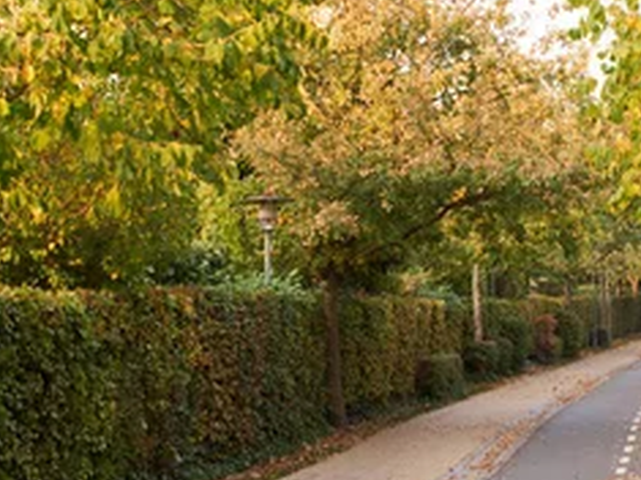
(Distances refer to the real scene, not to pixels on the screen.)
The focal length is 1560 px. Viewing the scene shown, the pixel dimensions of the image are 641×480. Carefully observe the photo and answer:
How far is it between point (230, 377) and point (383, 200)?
19.3 feet

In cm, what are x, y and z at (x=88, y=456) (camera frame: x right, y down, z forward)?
(-248, 233, 1686)

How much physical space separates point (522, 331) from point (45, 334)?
1447 inches

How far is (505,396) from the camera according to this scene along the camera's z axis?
39125 mm

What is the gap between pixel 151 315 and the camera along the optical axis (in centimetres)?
1946

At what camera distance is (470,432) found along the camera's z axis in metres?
28.6

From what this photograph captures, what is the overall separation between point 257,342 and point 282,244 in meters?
5.69

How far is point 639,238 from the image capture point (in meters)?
68.1

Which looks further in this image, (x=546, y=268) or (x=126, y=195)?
(x=546, y=268)

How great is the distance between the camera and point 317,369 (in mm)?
28377

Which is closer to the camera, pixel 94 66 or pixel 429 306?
pixel 94 66

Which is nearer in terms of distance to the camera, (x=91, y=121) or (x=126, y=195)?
(x=91, y=121)

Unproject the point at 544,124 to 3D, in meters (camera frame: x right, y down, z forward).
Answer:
(4.25, -2.21, 29.58)

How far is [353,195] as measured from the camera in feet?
91.0

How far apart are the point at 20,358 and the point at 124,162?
328 centimetres

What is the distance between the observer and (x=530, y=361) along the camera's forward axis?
180 feet

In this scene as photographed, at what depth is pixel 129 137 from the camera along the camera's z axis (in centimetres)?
1312

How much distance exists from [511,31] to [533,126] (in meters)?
2.40

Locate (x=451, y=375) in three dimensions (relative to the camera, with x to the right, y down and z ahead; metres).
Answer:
(3.26, 3.36, 38.61)

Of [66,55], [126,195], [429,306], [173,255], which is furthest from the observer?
[429,306]

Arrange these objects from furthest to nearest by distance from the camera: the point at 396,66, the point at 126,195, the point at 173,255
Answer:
the point at 396,66 → the point at 173,255 → the point at 126,195

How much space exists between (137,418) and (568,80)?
49.1 feet

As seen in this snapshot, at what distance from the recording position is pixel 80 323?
16898 mm
